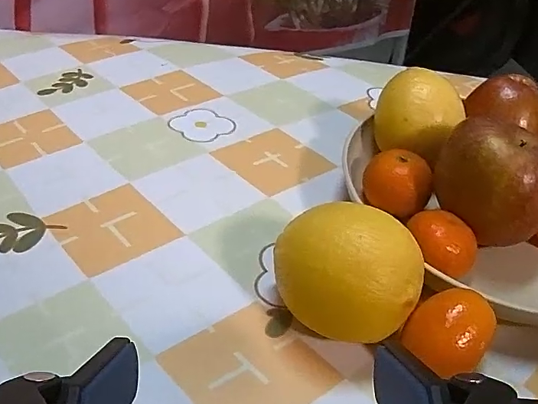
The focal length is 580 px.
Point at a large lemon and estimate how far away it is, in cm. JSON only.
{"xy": [347, 263], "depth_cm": 21.3}
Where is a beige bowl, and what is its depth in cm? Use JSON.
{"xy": [534, 287], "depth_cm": 26.6}
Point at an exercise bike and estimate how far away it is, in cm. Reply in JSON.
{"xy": [475, 21], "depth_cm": 126.3}
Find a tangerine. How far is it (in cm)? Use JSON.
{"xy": [449, 332], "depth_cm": 21.1}
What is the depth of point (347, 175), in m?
0.29
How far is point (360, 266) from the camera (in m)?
0.21
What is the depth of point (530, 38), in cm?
120.1
